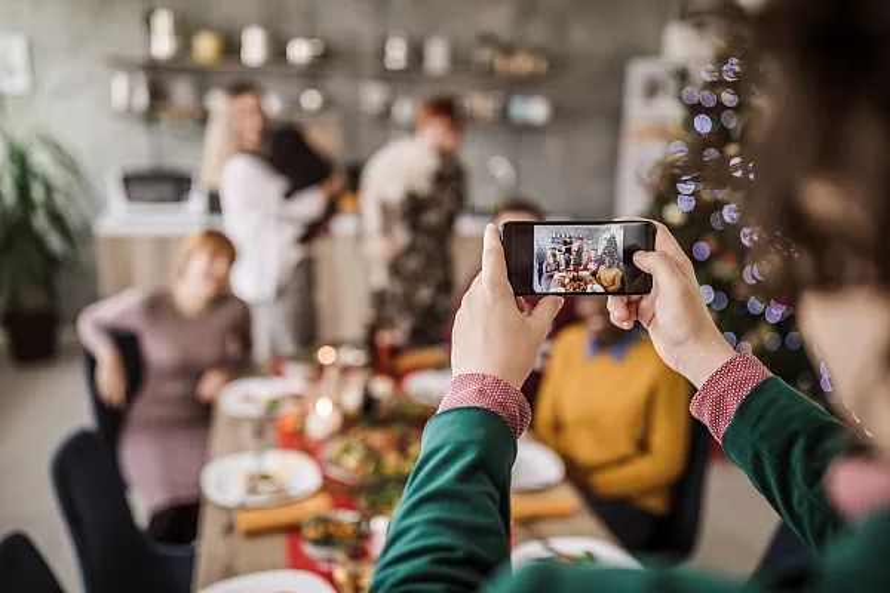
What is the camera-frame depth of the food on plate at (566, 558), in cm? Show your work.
Edges: (535, 559), (597, 559)
Real span parallel to the image plane: about 10.9 cm
Span in the image = 597 - 535 = 62 px
Focal length: about 830 px
Depth = focal length * real span / span in the image = 830 * 10.9 / 62 = 145.9 cm
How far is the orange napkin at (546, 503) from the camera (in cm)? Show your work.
Edges: (511, 510), (579, 500)
Real span parallel to the image plane: about 14.5 cm
Span in the image = sqrt((579 - 511)^2 + (510 - 500)^2) = 69 px
Depth = focal length * real span / span in the image = 830 * 14.5 / 69 = 174.4 cm
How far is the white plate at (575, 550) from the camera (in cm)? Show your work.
Edges: (510, 560), (638, 560)
Real span parallel to the image plane: about 23.6 cm
Span in the image = 638 - 510 = 128 px
Depth = focal length * real span / span in the image = 830 * 23.6 / 128 = 153.0 cm
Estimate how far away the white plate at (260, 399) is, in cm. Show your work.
Edges: (219, 393), (305, 393)
Real span parallel to the image plane: about 25.7 cm
Span in the image = 305 - 219 = 86 px
Depth = focal length * real span / span in the image = 830 * 25.7 / 86 = 248.0 cm
